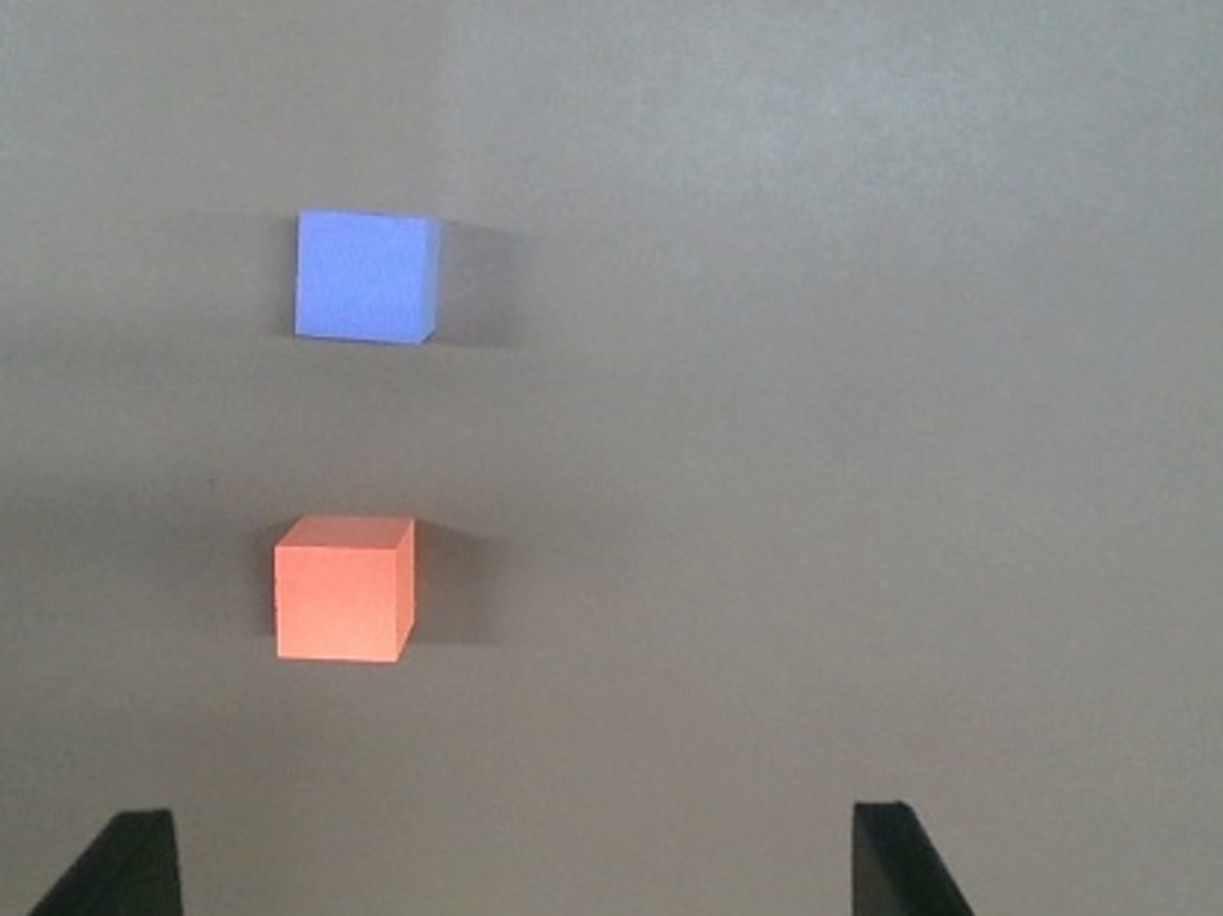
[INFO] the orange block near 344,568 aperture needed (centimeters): 7
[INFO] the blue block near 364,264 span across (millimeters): 66
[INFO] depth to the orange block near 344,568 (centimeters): 58
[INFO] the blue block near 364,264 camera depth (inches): 22
